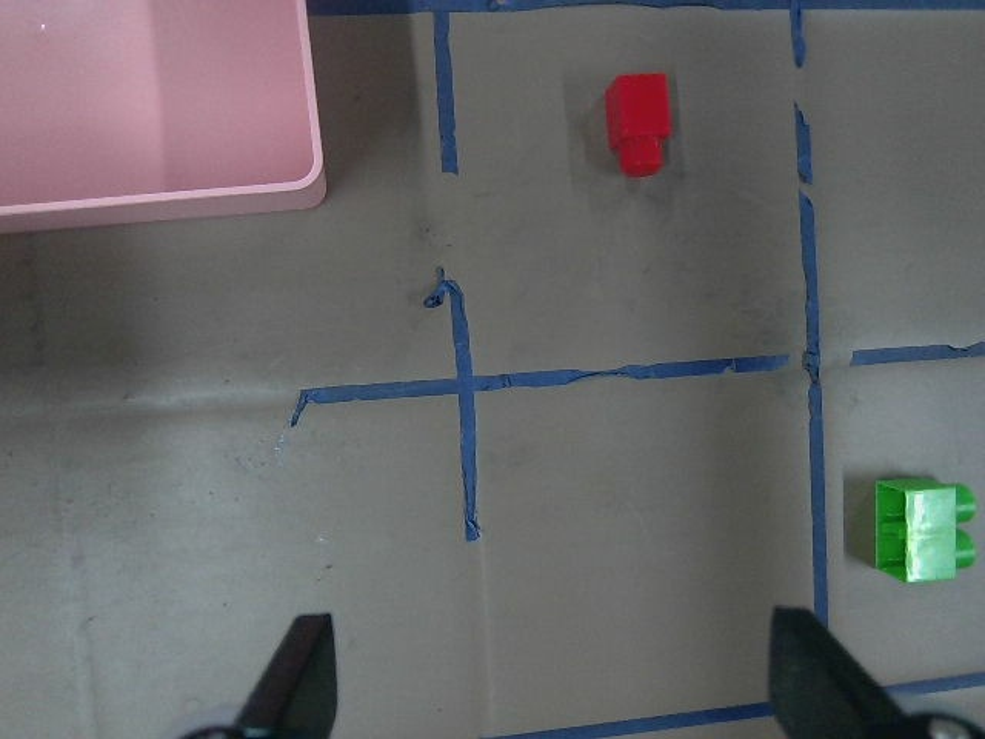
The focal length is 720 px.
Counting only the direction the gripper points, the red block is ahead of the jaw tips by 29.4 cm.
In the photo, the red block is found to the right of the gripper.
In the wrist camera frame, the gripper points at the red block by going up.
